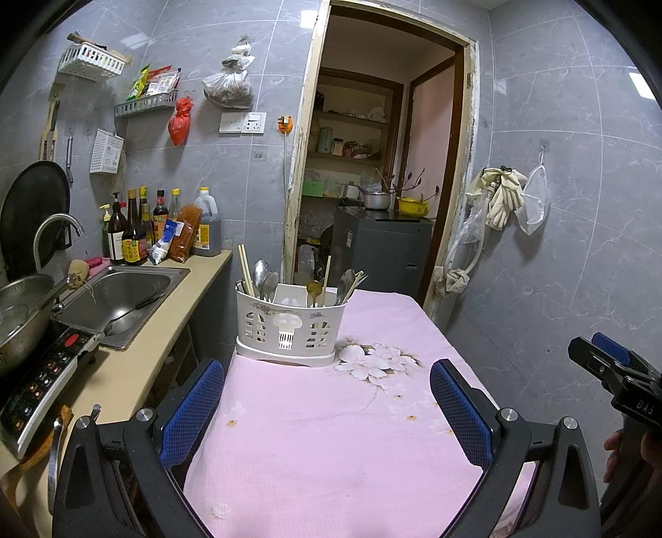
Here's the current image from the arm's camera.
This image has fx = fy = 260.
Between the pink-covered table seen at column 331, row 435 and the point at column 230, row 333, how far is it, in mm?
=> approx. 928 mm
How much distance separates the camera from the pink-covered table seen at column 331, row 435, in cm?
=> approx. 31.8 cm
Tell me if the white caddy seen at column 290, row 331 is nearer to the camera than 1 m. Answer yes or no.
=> yes
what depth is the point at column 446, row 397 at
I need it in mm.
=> approx. 90 mm
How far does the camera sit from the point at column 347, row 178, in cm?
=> approx. 217.5 cm
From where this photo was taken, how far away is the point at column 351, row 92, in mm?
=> approx. 1813 mm
